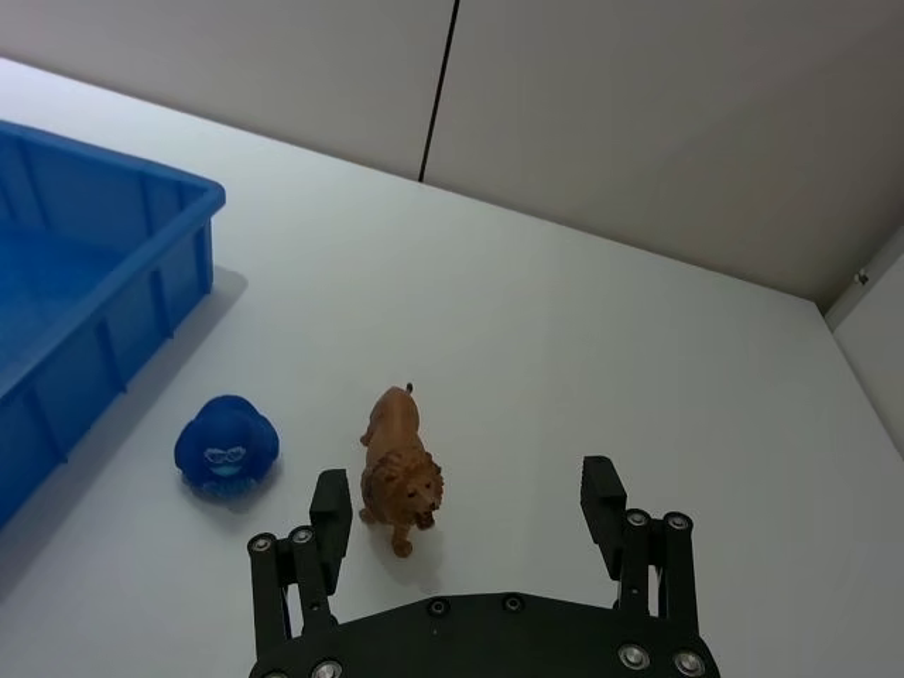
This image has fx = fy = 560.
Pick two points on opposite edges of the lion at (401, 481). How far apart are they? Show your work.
True size ≈ 8.2 cm
Edge pixels: (401, 387), (401, 557)
Size in the image = 557 - 387 = 170 px
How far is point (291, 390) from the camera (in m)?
0.331
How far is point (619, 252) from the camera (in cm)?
55.2
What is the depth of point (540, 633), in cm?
10.5
